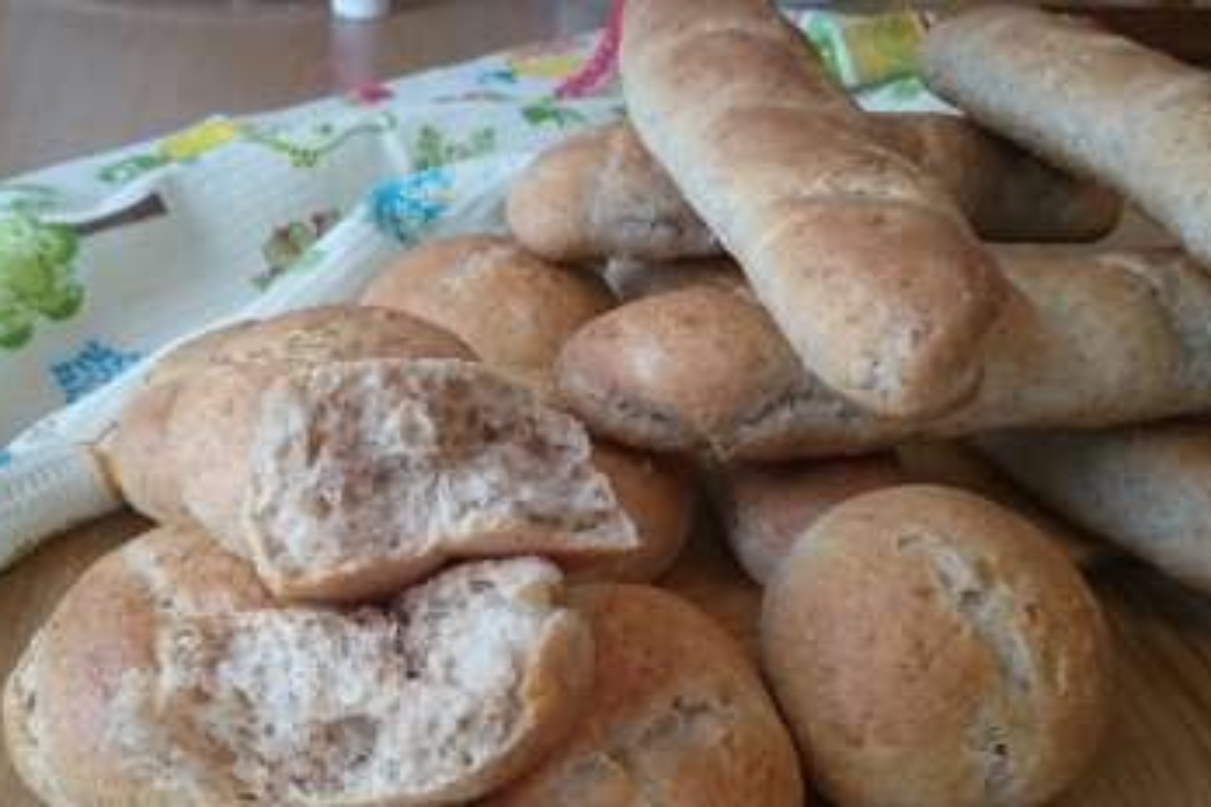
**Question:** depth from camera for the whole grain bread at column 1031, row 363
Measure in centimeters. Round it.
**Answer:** Roughly 60 cm

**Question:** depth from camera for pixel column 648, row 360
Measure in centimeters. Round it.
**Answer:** Roughly 58 cm

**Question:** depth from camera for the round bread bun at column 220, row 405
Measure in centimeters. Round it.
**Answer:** Roughly 56 cm

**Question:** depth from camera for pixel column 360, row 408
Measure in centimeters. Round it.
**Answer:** Roughly 54 cm

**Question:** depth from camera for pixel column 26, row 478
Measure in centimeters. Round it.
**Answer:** Roughly 64 cm

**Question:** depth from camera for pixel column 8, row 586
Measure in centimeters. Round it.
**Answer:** Roughly 64 cm

